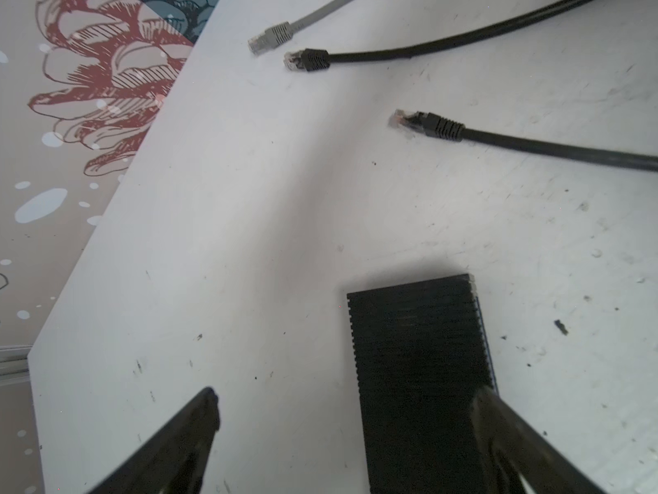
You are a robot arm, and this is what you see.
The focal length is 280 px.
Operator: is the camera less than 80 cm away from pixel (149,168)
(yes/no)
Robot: Yes.
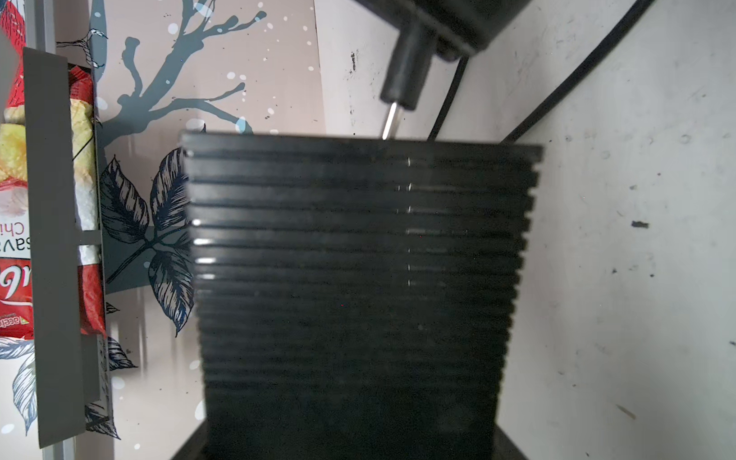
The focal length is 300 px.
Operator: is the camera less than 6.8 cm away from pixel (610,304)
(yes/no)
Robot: No.
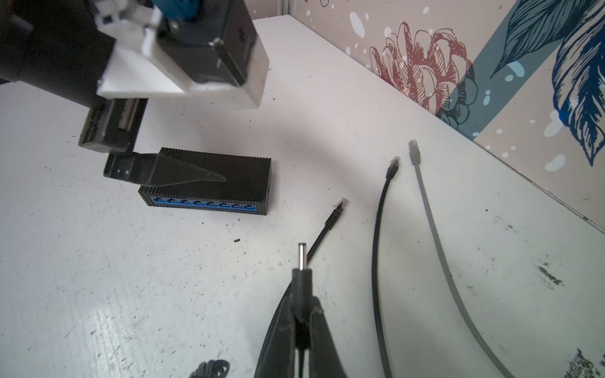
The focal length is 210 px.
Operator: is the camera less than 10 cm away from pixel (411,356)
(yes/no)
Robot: No.
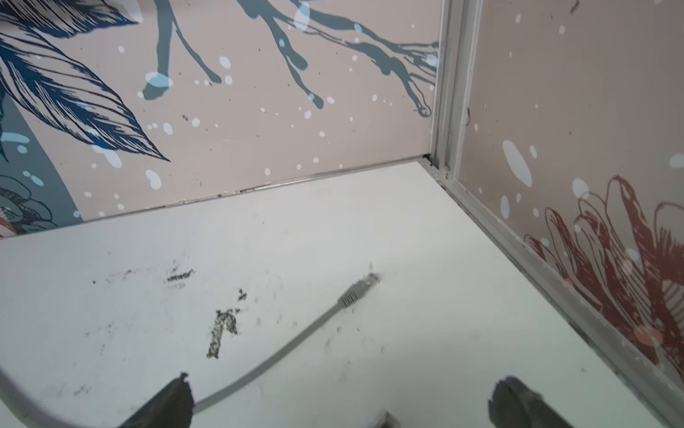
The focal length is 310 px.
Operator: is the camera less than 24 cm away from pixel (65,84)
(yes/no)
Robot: No.
